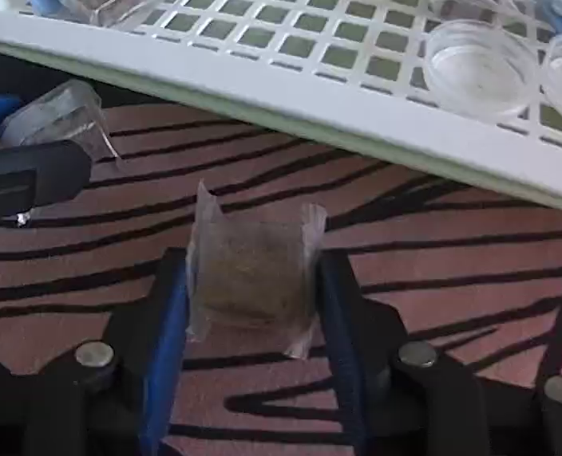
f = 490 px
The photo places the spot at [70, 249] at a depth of 14.0 centimeters.
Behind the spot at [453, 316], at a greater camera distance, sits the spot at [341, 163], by 2.6 centimeters.
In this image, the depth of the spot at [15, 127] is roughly 13.6 centimeters.
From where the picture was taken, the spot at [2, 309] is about 12.9 centimeters away.
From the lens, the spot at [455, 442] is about 6.3 centimeters away.
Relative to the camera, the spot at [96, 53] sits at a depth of 12.9 centimeters.
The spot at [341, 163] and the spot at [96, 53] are 8.3 centimeters apart.
